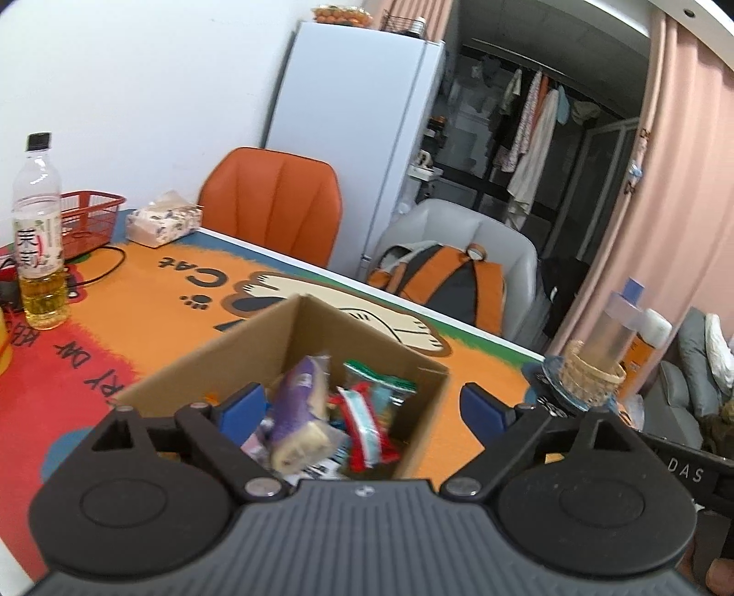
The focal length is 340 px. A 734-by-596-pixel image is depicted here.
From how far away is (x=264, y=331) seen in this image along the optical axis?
0.906 feet

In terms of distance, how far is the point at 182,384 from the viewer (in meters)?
0.200

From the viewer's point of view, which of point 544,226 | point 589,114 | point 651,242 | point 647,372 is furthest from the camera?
point 544,226

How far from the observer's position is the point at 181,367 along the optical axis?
0.194 m

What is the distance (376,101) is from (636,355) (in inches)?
42.10

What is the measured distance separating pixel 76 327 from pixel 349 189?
1.012m

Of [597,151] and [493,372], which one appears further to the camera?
[597,151]

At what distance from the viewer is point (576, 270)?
1626mm

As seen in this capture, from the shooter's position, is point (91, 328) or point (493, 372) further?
point (493, 372)

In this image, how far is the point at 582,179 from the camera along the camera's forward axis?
2583 mm

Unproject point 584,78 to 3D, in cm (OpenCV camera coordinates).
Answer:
(188.8, -194.2, 195.5)

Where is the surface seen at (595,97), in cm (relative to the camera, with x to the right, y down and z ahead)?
(209.1, -188.0, 210.7)

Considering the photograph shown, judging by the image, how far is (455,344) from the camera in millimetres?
540

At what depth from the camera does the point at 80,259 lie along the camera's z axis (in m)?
0.426

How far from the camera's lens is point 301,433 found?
208 mm

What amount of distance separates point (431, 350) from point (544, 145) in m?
2.443

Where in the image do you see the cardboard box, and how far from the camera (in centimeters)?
[321, 339], 31.4 centimeters

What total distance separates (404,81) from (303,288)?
0.880m
